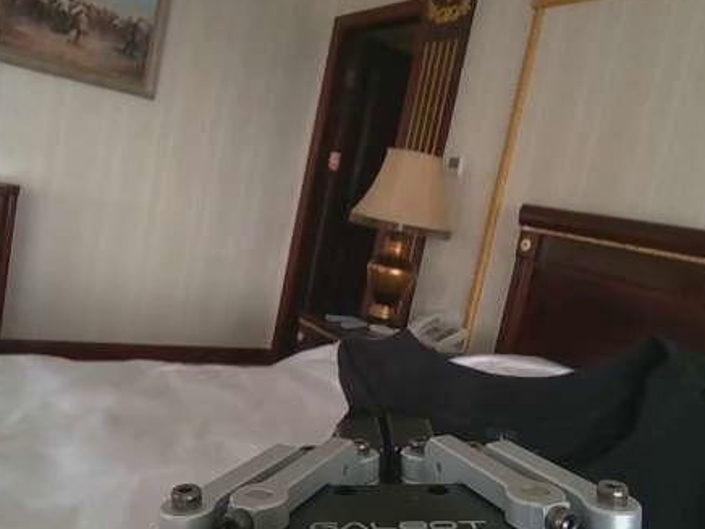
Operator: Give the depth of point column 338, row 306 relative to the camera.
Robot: Roughly 386.9 centimeters
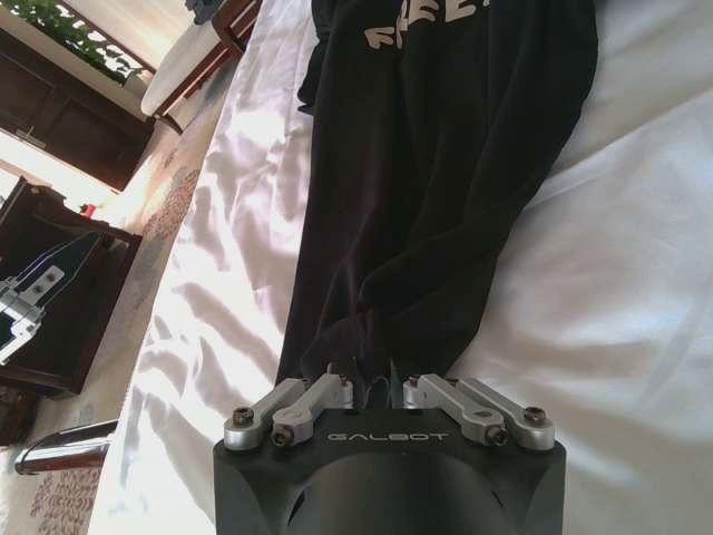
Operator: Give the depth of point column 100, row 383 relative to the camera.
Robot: Roughly 255.6 centimeters
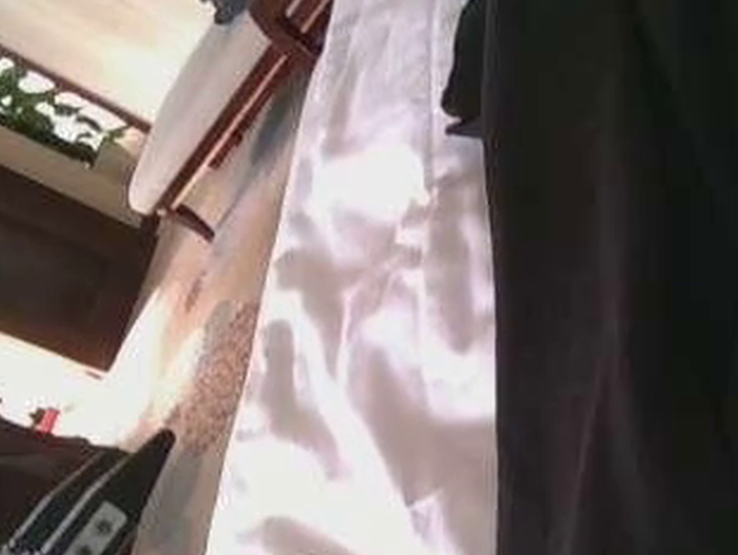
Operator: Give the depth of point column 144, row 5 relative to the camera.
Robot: Roughly 433.6 centimeters
